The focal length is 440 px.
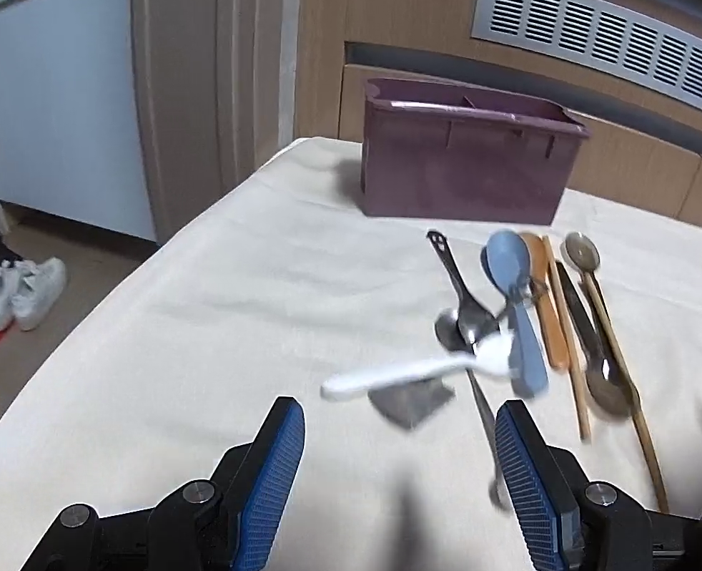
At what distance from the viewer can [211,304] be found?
10.54 inches

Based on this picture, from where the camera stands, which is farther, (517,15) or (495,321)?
(517,15)

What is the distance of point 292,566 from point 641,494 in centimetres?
17.6

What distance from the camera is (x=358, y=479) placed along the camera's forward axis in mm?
185

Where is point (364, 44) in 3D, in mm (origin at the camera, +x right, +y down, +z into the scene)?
(10, -279, 455)

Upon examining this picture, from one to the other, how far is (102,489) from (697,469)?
0.32 meters

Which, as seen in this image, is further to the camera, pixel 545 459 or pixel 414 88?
pixel 414 88

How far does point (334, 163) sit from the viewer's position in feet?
1.47

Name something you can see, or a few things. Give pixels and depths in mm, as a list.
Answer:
- long wooden spoon [618, 358]: 245 mm
- metal ladle [457, 290]: 297 mm
- table [196, 350]: 237 mm
- blue spoon [512, 300]: 280 mm
- orange spoon [548, 300]: 288 mm
- white spoon [411, 373]: 234 mm

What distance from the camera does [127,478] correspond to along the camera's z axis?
0.560ft

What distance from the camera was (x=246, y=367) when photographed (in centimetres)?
23.2

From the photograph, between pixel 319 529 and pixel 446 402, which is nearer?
pixel 319 529

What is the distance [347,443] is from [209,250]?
0.589 feet

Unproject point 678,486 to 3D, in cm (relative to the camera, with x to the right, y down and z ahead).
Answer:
(17.6, 11.2, 17.2)

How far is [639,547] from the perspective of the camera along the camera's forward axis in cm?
5.3

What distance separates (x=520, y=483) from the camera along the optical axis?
0.09 m

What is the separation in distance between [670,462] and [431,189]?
0.27 m

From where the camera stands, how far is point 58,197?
1062 mm
